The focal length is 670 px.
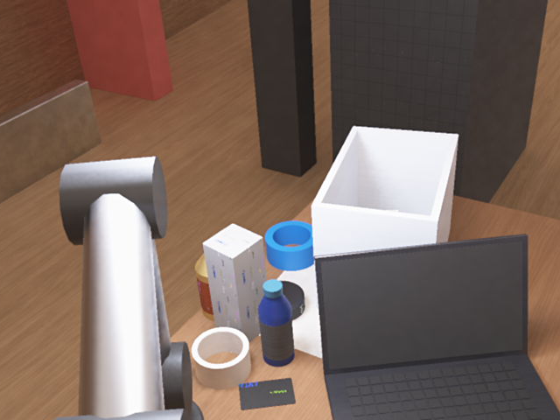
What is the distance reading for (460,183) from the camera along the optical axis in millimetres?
2211

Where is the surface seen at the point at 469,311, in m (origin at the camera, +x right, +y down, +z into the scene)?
(0.294, 0.158, 1.058)

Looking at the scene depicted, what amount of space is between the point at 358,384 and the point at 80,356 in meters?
0.541

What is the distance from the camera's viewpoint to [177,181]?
2938 mm

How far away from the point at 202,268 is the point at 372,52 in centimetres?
123.1

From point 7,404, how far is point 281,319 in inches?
48.35

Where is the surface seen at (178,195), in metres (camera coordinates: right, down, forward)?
(-0.434, -0.061, 2.836)

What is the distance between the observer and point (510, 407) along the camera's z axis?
3.271 feet

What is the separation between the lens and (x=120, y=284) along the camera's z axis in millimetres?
666

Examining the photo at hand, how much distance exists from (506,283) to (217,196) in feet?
6.136

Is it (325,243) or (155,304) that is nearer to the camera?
(155,304)

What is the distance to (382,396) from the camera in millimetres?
1024

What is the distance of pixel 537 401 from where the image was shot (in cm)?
100.4

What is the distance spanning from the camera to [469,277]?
1.043 m

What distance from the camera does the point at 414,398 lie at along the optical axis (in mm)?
1018

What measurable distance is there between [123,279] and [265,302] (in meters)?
0.407

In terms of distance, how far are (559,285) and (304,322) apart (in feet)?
1.533

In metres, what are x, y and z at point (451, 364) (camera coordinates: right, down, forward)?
(0.271, 0.244, 1.073)

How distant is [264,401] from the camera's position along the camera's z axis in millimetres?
1044
